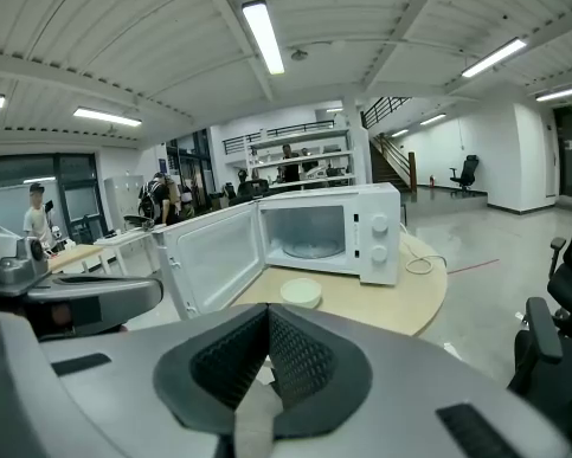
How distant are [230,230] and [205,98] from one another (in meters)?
3.523

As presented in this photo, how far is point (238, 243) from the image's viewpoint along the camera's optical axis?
0.537m

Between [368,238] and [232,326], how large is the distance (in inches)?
16.74

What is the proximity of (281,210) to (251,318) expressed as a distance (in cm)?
69.2

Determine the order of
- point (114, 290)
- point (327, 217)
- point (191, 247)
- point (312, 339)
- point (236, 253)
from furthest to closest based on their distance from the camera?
point (327, 217) > point (236, 253) > point (191, 247) > point (114, 290) > point (312, 339)

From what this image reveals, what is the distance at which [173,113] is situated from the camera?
271.9 cm

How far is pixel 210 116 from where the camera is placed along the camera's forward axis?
3324 millimetres

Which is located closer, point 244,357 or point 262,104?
point 244,357

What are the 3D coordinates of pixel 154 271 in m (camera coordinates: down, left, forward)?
(0.751, 2.159, 2.516)

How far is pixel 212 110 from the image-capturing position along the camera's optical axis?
10.538 feet

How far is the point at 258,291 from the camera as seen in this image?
0.536m

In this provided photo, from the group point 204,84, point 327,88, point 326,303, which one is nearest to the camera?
point 326,303

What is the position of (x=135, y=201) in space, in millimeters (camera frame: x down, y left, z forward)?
(-565, 3390, 3233)

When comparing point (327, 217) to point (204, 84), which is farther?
point (204, 84)

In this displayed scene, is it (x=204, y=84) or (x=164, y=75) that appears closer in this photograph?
(x=164, y=75)

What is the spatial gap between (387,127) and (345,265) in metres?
5.917

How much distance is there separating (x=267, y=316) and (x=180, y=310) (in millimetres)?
355

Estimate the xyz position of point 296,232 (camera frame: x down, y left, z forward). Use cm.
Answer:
(1.8, -5.0, 84.4)

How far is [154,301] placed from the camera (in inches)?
5.02

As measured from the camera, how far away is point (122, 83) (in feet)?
4.655

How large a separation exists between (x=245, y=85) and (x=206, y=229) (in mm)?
3355

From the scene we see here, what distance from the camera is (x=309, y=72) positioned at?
2448 millimetres

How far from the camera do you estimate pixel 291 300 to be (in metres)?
0.415
